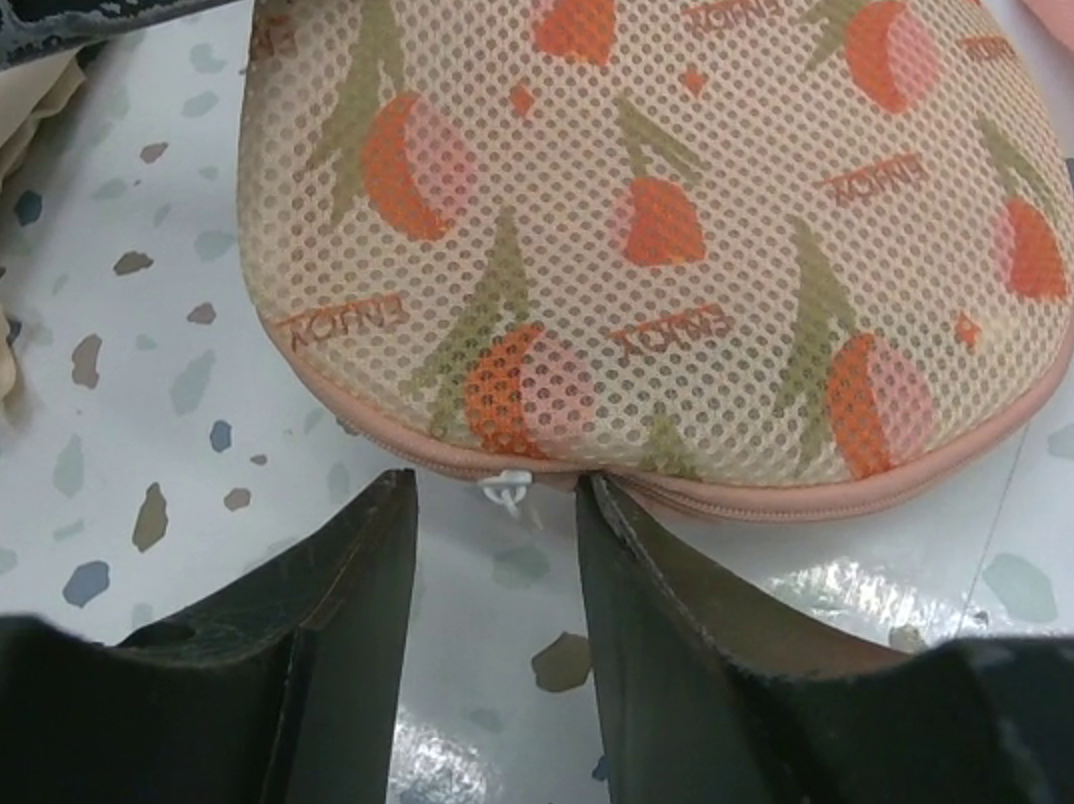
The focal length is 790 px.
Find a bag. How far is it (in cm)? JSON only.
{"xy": [681, 201], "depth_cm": 15.3}
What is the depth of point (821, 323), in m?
0.148
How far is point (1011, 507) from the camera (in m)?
0.168
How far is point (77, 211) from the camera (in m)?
0.277
